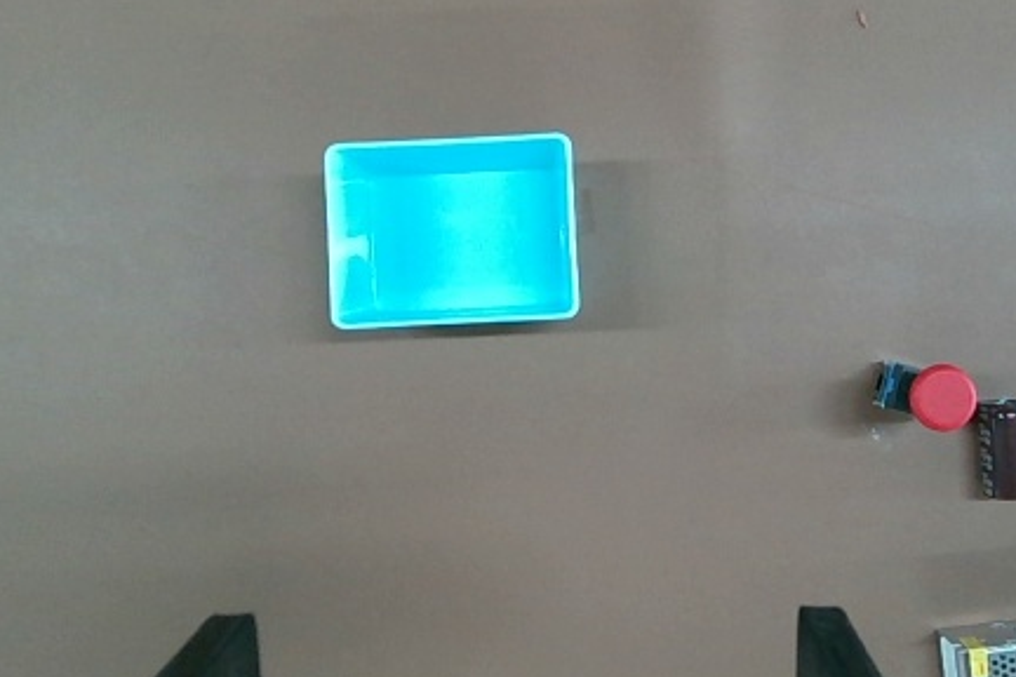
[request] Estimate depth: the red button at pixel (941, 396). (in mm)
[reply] Approx. 518 millimeters.
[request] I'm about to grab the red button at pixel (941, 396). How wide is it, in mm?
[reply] Approx. 38 millimeters.
